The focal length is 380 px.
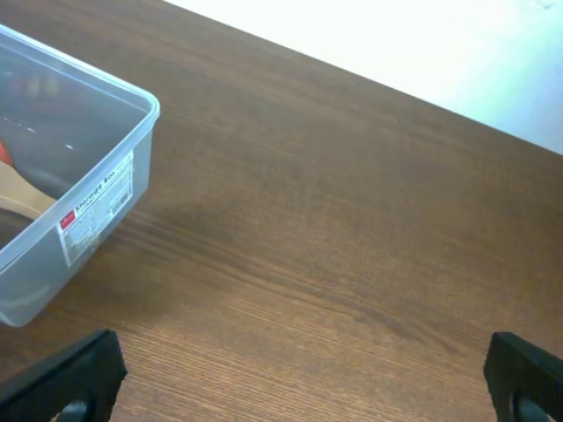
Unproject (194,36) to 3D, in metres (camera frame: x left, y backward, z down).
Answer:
(0.128, -0.565, -0.257)

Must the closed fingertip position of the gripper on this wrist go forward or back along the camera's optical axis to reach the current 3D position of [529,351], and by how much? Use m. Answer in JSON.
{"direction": "back", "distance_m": 0.018}

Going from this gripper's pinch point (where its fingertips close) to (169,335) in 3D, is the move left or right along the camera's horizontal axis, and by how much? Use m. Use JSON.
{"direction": "left", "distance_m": 0.090}

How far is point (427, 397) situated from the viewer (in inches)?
12.33

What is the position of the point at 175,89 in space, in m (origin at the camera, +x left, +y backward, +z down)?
(0.132, -0.480, -0.151)

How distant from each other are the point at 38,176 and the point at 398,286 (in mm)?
355

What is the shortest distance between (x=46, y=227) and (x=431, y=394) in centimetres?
31.4

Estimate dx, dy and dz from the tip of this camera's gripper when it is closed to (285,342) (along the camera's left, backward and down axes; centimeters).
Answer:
(0.1, -22.0, 7.5)

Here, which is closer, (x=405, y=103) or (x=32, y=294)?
(x=32, y=294)

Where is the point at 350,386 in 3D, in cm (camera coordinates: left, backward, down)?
(-5.6, -30.4, 14.2)

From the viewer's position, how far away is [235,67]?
0.543 meters

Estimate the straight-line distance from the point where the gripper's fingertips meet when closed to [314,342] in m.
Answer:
0.240

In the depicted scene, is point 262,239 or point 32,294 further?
point 262,239

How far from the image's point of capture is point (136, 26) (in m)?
0.544

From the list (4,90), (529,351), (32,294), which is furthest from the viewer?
(4,90)

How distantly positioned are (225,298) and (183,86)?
0.969ft

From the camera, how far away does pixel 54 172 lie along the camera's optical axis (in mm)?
362

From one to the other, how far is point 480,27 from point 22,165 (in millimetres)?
585

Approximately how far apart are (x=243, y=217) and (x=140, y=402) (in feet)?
0.599

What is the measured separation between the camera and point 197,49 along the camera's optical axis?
548 millimetres

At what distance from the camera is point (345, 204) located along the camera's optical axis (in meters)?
0.429

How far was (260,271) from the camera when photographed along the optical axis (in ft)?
1.150

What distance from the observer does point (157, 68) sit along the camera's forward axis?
0.498 meters

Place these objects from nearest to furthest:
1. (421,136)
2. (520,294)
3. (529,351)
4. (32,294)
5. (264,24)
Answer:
(529,351), (32,294), (520,294), (421,136), (264,24)

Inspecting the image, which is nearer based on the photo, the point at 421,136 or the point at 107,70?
the point at 107,70

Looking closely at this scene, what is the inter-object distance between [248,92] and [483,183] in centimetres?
35.1

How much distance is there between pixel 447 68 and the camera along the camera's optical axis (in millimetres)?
573
